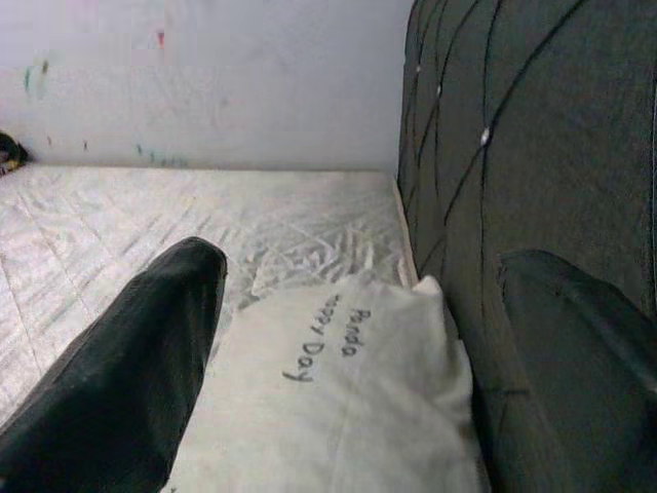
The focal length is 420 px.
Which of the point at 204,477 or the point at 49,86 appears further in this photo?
the point at 49,86

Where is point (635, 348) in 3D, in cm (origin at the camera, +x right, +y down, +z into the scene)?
(4.6, 1.6, 6.3)

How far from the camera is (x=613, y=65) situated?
0.230 metres

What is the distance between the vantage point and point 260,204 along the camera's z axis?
111.0 cm

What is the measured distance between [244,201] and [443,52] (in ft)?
2.161

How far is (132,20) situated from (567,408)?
1.408 metres

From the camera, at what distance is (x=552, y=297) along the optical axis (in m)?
0.080

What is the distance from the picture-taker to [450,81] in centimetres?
58.1

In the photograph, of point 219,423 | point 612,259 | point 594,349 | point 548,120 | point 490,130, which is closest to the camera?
point 594,349

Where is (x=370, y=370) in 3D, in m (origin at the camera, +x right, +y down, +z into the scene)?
(0.039, 0.125, 0.406)

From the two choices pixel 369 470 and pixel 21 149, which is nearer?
pixel 369 470

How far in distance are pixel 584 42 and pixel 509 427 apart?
28.9cm

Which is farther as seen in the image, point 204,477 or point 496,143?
point 496,143

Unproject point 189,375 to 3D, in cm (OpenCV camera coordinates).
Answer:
(-2.7, 2.6, 8.0)

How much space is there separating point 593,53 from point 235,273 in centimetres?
70.5

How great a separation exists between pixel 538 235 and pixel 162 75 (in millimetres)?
1240

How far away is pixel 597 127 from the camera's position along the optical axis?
238 mm

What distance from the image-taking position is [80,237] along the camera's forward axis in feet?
3.174

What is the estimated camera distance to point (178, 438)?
0.078 meters

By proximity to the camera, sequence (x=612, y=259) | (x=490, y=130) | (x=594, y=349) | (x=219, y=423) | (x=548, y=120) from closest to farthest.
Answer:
(x=594, y=349), (x=612, y=259), (x=548, y=120), (x=219, y=423), (x=490, y=130)

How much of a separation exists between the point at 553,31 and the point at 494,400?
1.002ft

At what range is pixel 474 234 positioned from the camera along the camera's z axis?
45.3 centimetres

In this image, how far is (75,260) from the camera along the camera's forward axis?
2.903ft
